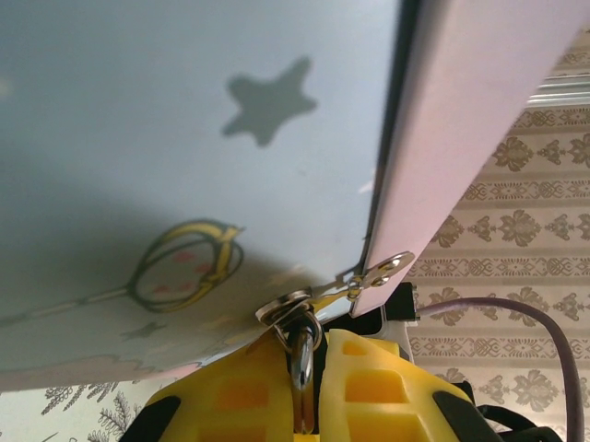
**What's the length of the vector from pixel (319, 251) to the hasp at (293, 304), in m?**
0.020 m

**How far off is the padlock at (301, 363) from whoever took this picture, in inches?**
2.8 in

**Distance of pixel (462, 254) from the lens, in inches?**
25.9 in

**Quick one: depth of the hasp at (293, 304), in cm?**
8.2 cm

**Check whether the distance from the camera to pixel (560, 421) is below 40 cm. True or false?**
false

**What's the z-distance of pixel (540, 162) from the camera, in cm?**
66.4 cm

